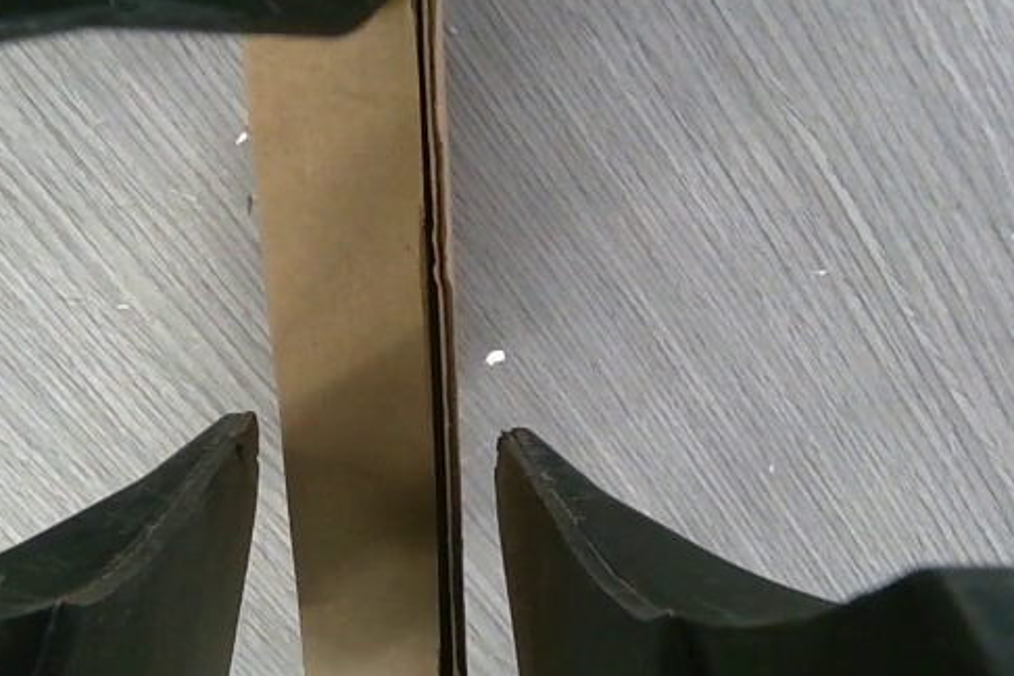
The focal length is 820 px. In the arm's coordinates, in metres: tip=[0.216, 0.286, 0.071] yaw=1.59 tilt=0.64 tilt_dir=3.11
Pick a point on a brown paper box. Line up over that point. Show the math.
Brown paper box: pixel (347, 111)
Going straight down, the gripper lands at: (373, 439)
Gap right in the picture ≈ -0.004 m
Gap up in the picture ≈ 0.057 m
Picture right, in the arm's axes = (cos(yaw), sin(yaw)) = (cos(1.59), sin(1.59)) = (-0.019, 1.000)
Picture up, in the arm's axes = (-sin(yaw), cos(yaw)) = (-1.000, -0.019)
Move = gap right * picture right + gap up * picture up = -0.004 * (-0.019, 1.000) + 0.057 * (-1.000, -0.019) = (-0.057, -0.005) m
Target = tip + move = (0.216, 0.286) + (-0.057, -0.005) = (0.159, 0.281) m
Distance to move = sqrt((-0.057)^2 + (-0.005)^2) = 0.057 m
Lined up to begin with (within 0.02 m)? 0.057 >= 0.02, so no
